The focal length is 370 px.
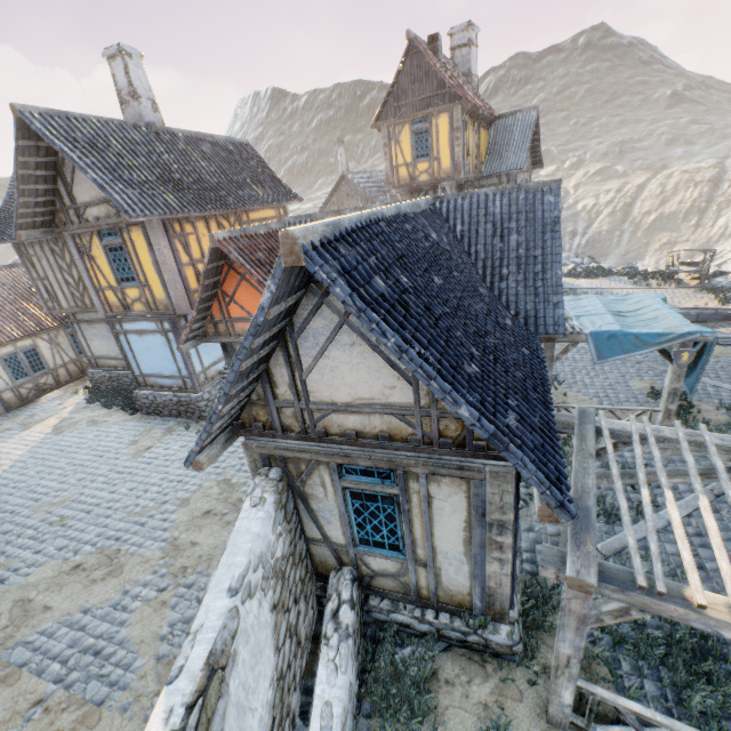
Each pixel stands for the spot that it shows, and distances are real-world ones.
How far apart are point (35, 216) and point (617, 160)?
9079 centimetres

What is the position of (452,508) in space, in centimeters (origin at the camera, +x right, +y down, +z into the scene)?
(119, 196, 499)

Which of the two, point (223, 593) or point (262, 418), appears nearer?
point (223, 593)

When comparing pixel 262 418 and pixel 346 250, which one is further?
pixel 262 418

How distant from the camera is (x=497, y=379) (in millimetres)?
4766

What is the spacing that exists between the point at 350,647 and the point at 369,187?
31344 mm

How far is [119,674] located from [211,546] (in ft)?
8.19

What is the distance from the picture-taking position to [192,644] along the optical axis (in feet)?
11.7

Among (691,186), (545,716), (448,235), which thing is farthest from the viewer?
(691,186)

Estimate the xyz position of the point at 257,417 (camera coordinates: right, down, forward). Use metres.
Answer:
(-1.70, 0.82, 5.75)

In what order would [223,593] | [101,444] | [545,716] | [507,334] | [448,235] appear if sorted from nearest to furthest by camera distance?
1. [223,593]
2. [545,716]
3. [507,334]
4. [448,235]
5. [101,444]

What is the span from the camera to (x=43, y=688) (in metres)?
6.09

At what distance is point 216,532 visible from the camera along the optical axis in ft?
28.3

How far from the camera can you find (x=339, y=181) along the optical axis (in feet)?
99.8

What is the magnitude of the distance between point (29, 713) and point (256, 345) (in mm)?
7235

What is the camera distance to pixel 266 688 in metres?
4.41

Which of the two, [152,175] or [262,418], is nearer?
[262,418]

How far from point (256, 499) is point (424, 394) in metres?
2.79

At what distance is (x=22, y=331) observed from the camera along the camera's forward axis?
17.2m

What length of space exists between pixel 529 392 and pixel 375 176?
3296 cm

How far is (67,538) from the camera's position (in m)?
9.09

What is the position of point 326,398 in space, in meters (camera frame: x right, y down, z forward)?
(-0.55, 0.46, 5.14)

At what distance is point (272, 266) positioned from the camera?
9.61 meters
